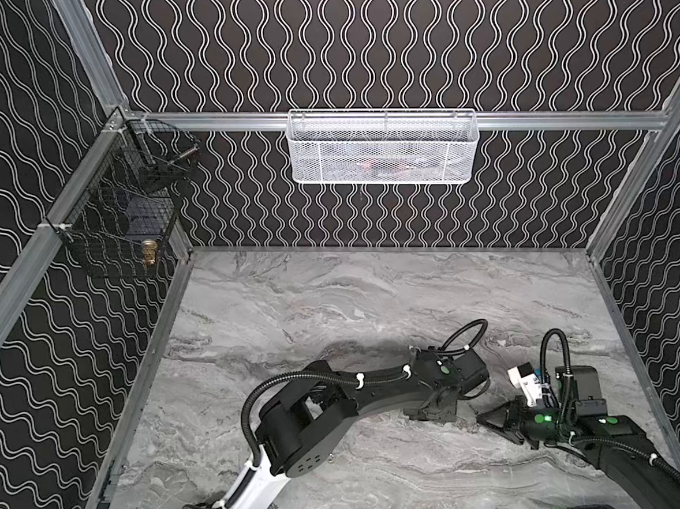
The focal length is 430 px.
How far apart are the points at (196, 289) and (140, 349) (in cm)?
20.1
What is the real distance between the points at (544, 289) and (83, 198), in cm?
106.0
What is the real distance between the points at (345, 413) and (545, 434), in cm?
40.0
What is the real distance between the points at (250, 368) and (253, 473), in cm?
43.6
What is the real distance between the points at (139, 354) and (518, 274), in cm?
98.9
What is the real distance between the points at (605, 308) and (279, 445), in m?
0.93
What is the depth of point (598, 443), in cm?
60.1
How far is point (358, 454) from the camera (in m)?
0.87
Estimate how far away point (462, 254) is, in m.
1.22
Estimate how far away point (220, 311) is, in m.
1.09
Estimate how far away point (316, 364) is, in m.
0.56
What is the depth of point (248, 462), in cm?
56.0
